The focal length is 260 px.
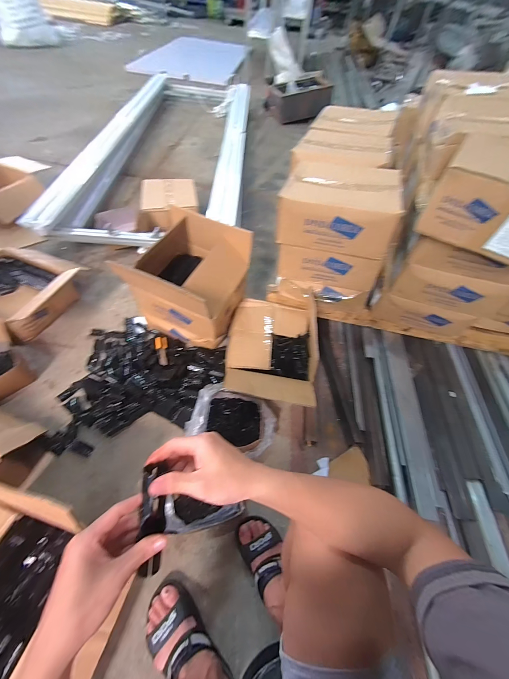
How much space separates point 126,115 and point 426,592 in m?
2.54

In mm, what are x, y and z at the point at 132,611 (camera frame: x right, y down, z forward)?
(-281, 627, 607)

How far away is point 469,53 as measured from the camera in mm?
1387

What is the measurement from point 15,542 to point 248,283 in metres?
1.13

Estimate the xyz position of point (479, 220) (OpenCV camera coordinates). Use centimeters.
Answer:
(48.4, -25.6, 56.6)

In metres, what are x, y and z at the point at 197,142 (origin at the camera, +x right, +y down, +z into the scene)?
(-0.461, -1.584, 2.124)

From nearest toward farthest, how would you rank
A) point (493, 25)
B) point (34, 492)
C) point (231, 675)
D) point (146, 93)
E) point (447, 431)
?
1. point (231, 675)
2. point (34, 492)
3. point (447, 431)
4. point (493, 25)
5. point (146, 93)

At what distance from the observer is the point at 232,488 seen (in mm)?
320

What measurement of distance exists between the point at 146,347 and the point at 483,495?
3.855ft

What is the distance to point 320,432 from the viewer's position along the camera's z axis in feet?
2.80

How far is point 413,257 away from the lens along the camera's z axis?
0.76m

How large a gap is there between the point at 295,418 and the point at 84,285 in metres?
1.07

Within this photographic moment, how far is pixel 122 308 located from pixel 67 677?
1057mm

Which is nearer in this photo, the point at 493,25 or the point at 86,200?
the point at 86,200

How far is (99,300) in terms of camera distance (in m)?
1.15

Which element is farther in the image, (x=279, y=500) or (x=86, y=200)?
(x=86, y=200)

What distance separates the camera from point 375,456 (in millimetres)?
831

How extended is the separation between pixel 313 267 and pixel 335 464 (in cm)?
63.5

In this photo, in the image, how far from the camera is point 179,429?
84.3 cm

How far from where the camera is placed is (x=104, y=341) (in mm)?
1003

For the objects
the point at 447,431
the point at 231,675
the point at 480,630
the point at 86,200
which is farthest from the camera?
the point at 86,200

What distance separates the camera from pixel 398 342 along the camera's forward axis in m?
1.04
